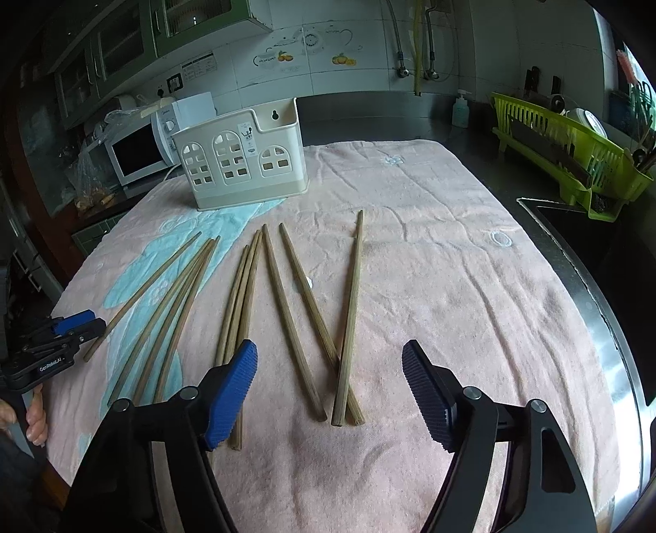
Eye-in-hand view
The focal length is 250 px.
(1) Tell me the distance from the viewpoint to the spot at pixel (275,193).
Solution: Looks like 35.9 cm.
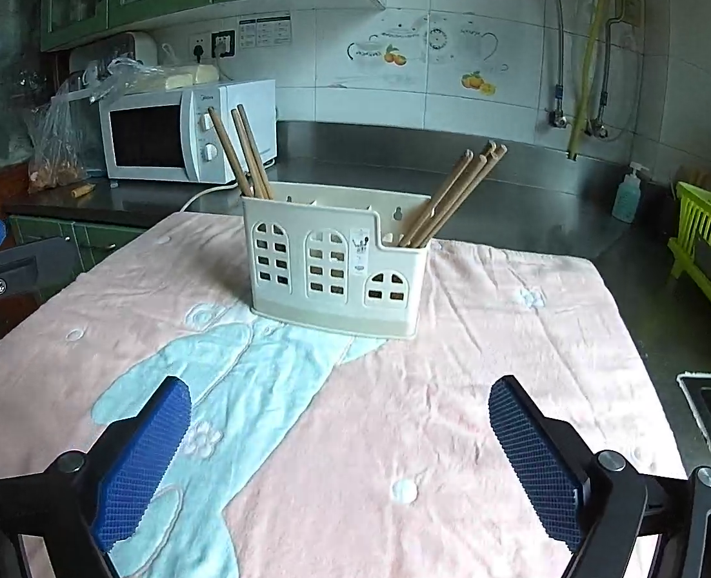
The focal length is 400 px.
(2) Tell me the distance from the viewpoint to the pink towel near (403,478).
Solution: Looks like 28.5 cm.
